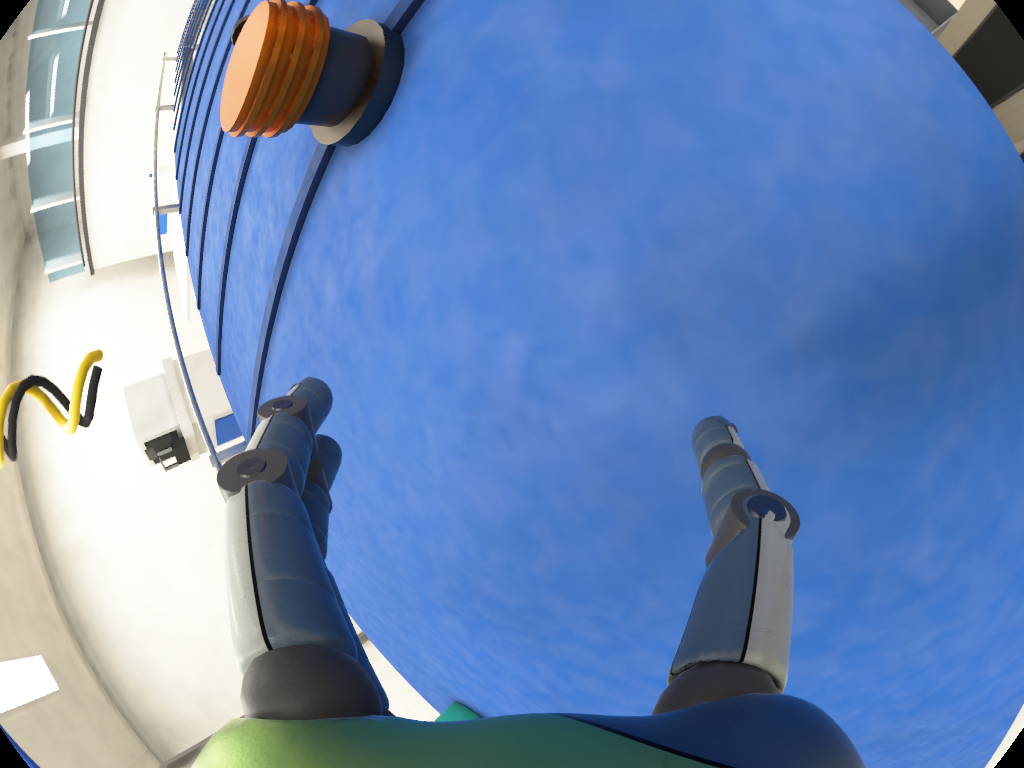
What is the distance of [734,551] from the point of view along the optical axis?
0.063 metres

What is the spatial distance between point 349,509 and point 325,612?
61.1 cm

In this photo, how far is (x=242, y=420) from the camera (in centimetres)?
90.8

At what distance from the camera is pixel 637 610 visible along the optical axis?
0.285 meters

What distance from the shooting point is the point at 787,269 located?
0.158 m

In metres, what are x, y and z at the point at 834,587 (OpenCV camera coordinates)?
(0.242, 0.153, 0.174)

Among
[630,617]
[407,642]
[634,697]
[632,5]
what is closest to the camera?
[632,5]

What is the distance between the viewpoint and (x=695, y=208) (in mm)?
178

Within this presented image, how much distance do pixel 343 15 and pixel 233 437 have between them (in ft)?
8.302

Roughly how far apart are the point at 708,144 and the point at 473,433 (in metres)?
0.289

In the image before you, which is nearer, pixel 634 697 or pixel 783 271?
pixel 783 271

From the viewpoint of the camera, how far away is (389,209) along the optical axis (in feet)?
1.020

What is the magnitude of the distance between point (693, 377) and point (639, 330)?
0.045m

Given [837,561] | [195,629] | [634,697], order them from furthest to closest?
1. [195,629]
2. [634,697]
3. [837,561]

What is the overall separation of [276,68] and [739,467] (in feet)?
1.237

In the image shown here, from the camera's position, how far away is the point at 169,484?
2.831m

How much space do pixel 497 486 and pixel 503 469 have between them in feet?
0.075

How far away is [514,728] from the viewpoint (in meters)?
0.026

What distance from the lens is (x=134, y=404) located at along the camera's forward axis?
1.314 metres

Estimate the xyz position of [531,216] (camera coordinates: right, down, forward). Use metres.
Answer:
(0.013, -0.115, 0.237)

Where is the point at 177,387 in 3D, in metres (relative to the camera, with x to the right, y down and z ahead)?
(-1.913, 0.020, 1.518)

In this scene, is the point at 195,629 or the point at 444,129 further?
the point at 195,629
